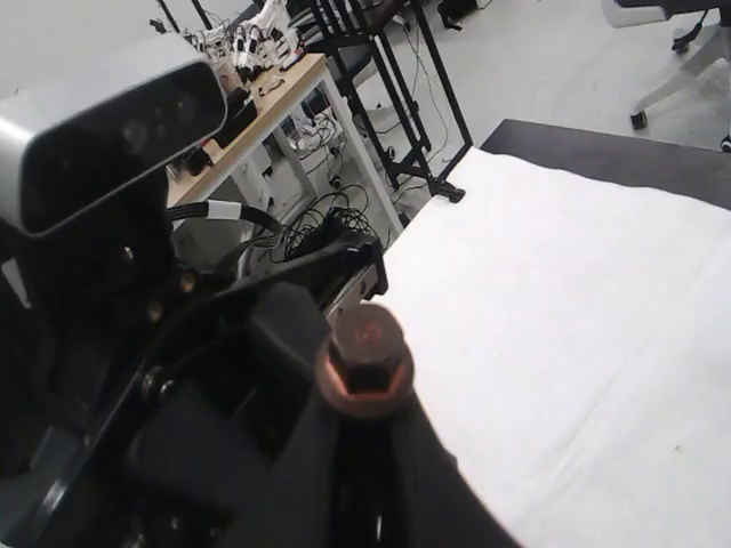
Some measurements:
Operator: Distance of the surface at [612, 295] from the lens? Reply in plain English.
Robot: 51.4 centimeters, roughly.
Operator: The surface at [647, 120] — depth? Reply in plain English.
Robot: It's 185.9 centimeters away.
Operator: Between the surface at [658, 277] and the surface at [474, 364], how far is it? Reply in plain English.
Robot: roughly 17.7 centimeters
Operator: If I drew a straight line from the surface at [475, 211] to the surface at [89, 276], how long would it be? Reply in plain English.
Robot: Somewhere around 58.7 centimeters.
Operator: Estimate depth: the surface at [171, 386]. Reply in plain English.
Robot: Approximately 16.3 centimeters.
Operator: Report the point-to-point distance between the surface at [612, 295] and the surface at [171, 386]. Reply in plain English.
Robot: Estimated: 44.5 centimeters.
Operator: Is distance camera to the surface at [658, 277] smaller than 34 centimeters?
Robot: no
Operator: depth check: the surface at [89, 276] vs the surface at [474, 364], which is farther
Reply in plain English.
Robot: The surface at [474, 364] is farther.
